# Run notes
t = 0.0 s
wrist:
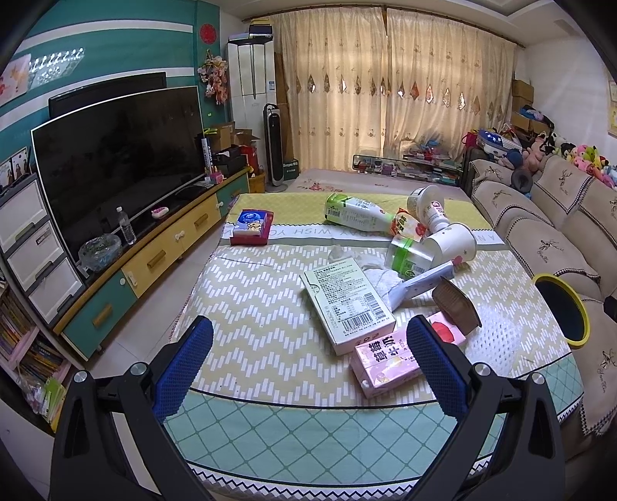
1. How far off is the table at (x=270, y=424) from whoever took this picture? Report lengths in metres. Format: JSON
{"answer_m": 0.183}
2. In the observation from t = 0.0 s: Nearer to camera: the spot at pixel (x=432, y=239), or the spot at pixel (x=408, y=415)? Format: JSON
{"answer": "spot at pixel (x=408, y=415)"}
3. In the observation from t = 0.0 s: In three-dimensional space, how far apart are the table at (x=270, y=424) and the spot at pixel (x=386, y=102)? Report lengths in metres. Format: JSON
{"answer_m": 3.021}
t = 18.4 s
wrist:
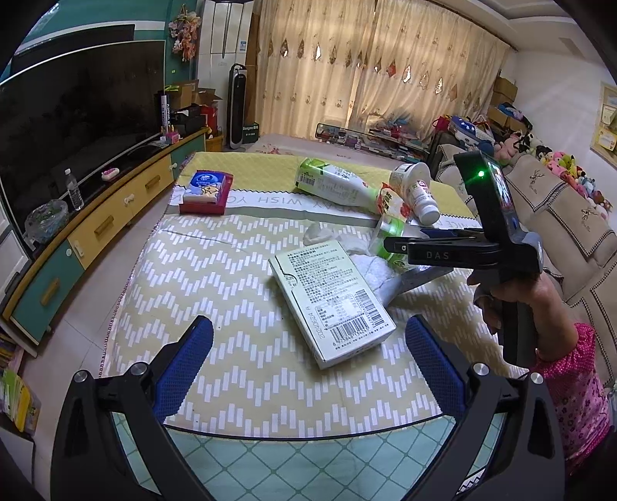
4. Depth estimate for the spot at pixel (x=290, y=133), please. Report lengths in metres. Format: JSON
{"answer_m": 2.624}
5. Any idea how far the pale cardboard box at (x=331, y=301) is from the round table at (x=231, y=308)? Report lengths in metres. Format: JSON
{"answer_m": 0.097}
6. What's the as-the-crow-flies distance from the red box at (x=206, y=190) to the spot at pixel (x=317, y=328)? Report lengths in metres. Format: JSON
{"answer_m": 0.247}
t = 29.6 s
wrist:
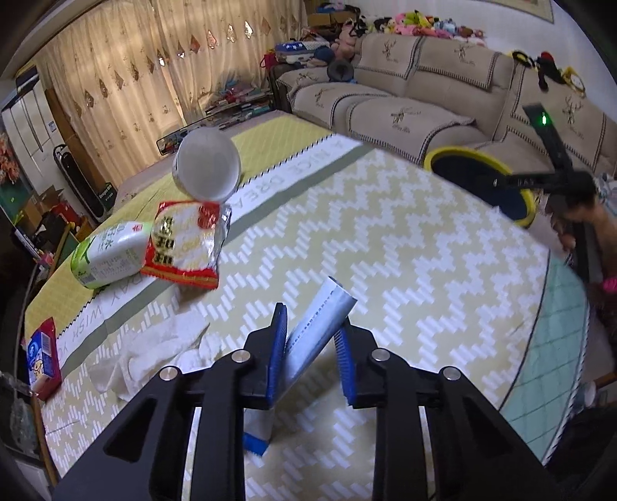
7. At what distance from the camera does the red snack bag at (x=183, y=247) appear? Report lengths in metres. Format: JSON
{"answer_m": 0.195}
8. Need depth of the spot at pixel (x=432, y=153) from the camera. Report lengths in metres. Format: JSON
{"answer_m": 0.372}
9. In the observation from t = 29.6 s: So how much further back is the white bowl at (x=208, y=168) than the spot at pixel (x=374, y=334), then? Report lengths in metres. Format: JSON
{"answer_m": 0.092}
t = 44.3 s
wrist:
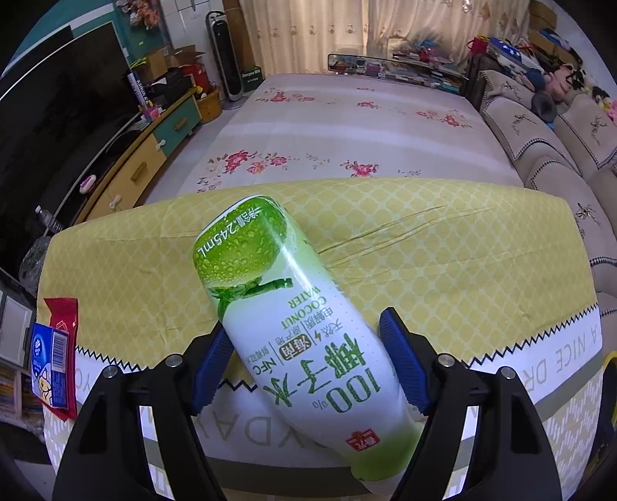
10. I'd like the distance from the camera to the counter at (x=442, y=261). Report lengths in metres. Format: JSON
{"answer_m": 0.115}
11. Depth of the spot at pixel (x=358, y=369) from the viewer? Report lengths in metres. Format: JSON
{"answer_m": 0.077}
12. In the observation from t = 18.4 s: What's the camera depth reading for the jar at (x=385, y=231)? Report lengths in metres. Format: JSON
{"answer_m": 0.275}
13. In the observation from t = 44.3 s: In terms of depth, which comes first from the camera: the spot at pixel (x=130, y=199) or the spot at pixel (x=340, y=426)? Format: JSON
{"answer": "spot at pixel (x=340, y=426)"}
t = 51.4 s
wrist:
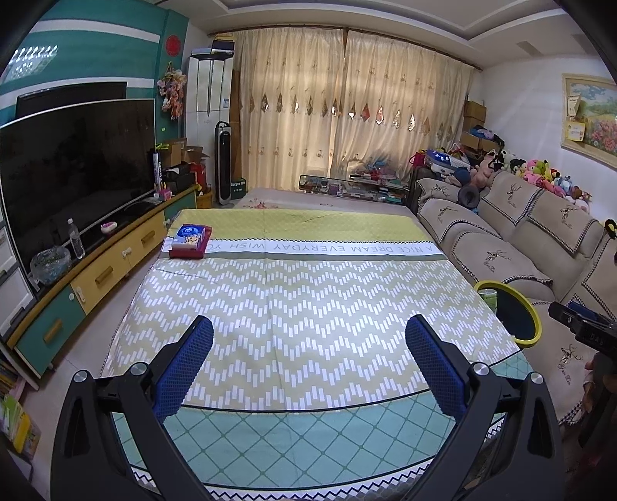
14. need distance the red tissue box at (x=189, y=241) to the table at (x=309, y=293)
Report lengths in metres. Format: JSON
{"answer_m": 0.237}
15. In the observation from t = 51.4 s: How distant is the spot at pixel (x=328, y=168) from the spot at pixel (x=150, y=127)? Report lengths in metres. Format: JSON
{"answer_m": 2.144}
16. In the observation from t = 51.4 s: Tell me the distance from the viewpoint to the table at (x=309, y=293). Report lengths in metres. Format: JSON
{"answer_m": 0.354}
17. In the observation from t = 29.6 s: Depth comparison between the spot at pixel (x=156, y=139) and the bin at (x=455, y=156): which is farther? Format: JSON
{"answer": "spot at pixel (x=156, y=139)"}
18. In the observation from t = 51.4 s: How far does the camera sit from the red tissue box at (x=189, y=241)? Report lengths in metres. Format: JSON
{"answer_m": 0.397}
